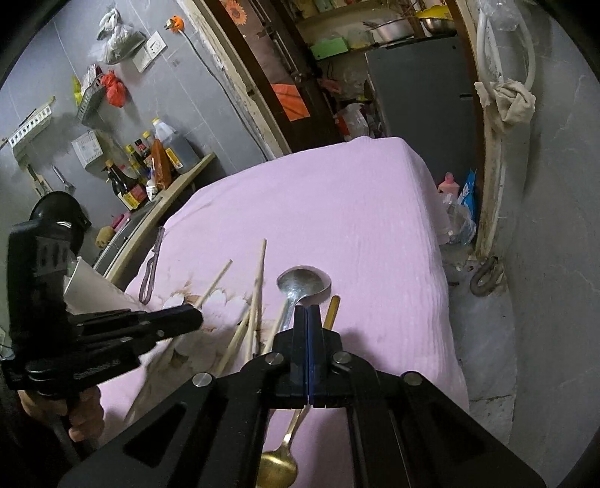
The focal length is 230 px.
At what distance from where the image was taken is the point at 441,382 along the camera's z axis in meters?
0.103

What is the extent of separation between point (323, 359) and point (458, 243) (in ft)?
3.293

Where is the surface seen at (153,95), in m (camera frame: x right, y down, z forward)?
(-0.554, -0.590, 0.577)

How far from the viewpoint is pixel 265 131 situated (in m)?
0.664

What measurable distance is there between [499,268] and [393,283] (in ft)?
3.019

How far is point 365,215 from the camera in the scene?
21.8 centimetres

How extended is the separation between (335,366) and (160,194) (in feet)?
2.976

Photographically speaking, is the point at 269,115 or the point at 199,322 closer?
the point at 199,322

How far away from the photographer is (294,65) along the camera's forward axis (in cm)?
104.0

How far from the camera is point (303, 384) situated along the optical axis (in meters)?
0.072

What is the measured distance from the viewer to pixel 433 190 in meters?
0.361

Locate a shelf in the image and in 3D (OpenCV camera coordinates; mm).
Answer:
(164, 203), at (-418, -151, 600)

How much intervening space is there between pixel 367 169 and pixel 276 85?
51.60 inches

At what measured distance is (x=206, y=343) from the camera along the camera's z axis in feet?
0.620

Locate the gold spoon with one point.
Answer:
(276, 467)

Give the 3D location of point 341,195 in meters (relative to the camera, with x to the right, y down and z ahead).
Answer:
(0.045, -0.066, 0.254)

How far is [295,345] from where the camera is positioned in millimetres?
89

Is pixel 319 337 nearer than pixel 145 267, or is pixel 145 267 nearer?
pixel 319 337

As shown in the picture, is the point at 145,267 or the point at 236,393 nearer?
the point at 236,393
